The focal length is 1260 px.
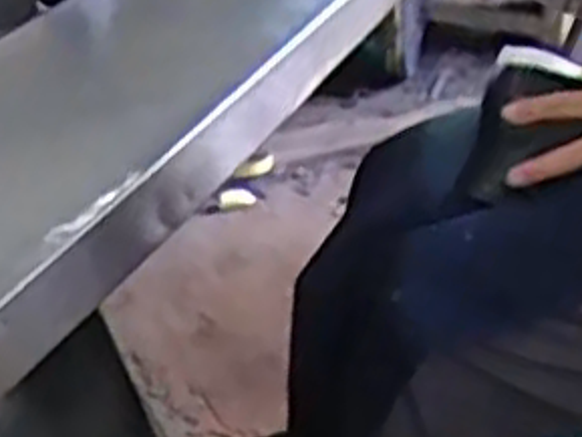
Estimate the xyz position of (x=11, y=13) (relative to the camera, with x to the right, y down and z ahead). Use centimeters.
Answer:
(-27.3, -20.0, 121.2)

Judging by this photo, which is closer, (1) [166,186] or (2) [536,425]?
(1) [166,186]

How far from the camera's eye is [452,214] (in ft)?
3.56

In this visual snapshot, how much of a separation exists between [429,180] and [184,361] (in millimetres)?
661

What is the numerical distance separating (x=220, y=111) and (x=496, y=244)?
10.82 inches

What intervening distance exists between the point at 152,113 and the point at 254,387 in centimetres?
73.7

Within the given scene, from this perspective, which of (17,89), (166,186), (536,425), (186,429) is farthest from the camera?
(186,429)

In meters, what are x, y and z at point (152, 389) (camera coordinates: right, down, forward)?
(-0.178, 0.219, 1.600)

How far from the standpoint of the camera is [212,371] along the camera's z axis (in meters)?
1.66

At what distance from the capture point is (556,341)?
100.6cm

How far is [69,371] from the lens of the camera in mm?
1623

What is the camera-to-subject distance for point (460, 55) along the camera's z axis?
294.2 cm

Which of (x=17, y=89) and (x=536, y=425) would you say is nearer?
(x=17, y=89)

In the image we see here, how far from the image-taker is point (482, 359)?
1.04m

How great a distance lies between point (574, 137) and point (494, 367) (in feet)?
0.66

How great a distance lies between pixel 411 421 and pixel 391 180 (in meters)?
0.21

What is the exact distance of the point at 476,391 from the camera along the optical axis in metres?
1.07

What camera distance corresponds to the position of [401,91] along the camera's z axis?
275.7 cm

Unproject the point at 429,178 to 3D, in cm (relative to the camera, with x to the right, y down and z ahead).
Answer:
(12.3, -3.6, 112.7)

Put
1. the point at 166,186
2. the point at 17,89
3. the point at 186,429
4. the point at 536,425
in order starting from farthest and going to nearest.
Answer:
1. the point at 186,429
2. the point at 536,425
3. the point at 17,89
4. the point at 166,186

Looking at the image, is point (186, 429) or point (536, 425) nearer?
point (536, 425)

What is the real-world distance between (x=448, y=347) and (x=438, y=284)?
0.05m

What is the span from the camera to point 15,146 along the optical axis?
35.43 inches
